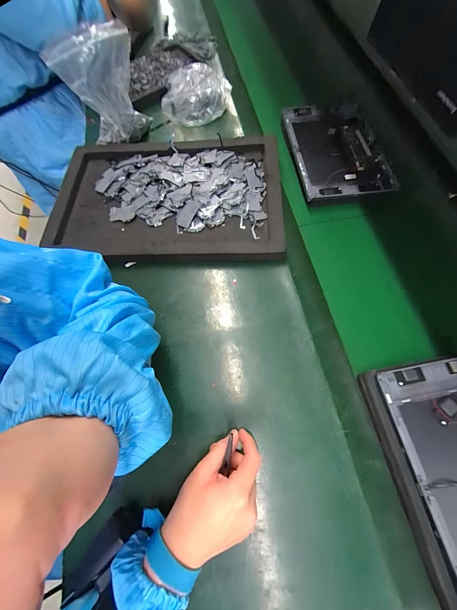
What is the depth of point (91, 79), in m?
0.417
